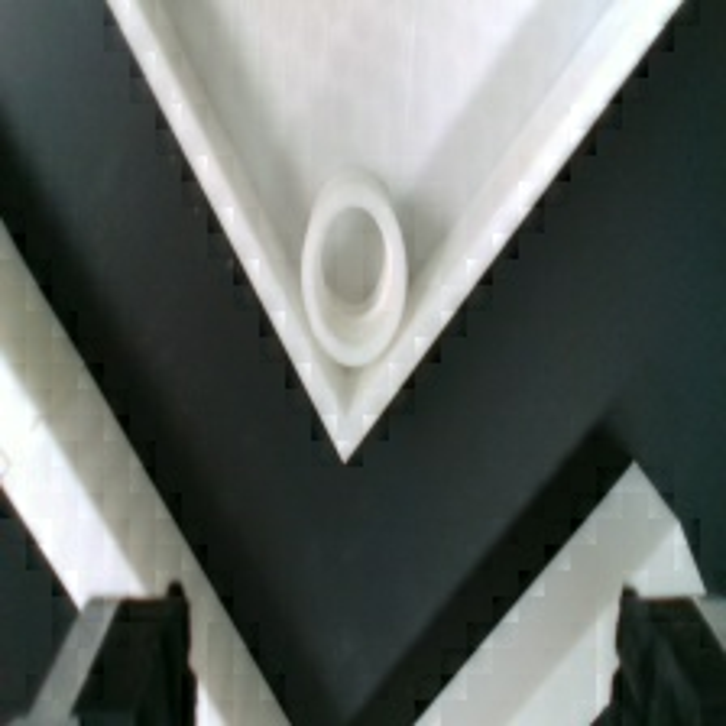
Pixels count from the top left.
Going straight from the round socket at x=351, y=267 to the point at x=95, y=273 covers 9.0 centimetres.
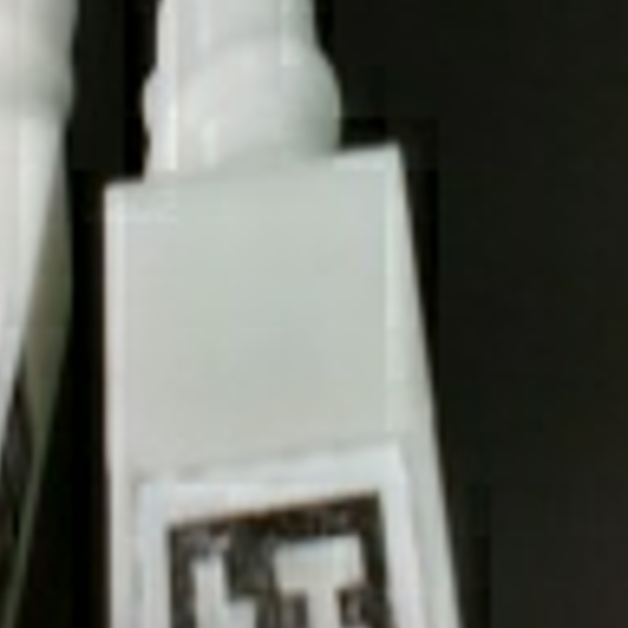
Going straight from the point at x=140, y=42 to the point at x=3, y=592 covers 6.9 centimetres.
